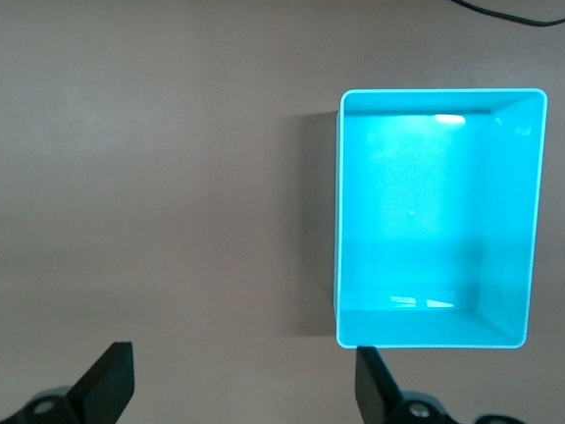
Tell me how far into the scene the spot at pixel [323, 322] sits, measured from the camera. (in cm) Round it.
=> 59 centimeters.
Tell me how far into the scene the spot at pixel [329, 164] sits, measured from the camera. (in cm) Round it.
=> 56 centimeters.
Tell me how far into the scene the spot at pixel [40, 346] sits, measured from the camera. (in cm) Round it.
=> 60 centimeters.
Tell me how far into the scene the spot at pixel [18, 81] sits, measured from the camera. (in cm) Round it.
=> 54 centimeters.
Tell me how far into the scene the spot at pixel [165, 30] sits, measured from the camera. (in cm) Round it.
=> 53 centimeters.
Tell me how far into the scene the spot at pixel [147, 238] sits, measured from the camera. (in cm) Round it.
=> 57 centimeters.
